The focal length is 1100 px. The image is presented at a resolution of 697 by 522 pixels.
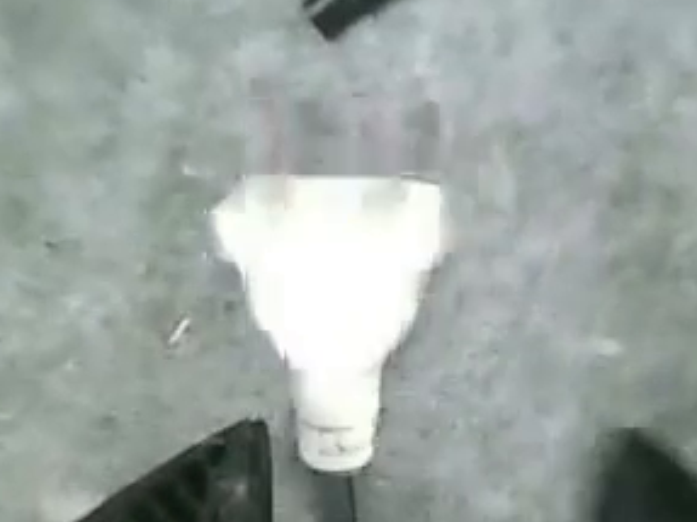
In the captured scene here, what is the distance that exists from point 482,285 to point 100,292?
0.051 meters

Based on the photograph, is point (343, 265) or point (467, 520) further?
point (467, 520)

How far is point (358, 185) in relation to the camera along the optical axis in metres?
0.139

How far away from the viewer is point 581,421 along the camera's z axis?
166mm

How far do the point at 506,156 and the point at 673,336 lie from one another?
4.0 centimetres

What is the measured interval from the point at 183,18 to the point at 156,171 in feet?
0.064

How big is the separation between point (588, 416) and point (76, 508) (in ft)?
0.249

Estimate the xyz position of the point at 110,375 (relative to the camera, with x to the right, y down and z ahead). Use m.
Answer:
(-0.032, 0.015, 0.148)

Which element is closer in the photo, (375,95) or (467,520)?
(375,95)

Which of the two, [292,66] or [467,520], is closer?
[292,66]

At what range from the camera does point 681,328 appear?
0.161 meters

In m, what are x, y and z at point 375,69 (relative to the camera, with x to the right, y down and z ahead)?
(0.003, -0.023, 0.133)

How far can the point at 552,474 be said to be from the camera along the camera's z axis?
0.170 m

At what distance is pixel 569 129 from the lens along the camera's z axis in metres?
0.143

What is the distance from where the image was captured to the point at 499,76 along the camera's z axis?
0.450ft

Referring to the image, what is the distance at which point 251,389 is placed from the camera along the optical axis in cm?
15.3

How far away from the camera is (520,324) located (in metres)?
0.156

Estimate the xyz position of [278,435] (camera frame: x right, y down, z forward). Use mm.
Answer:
(-10, 25, 158)

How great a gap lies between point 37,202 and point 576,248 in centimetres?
7.1

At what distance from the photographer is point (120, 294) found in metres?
0.142
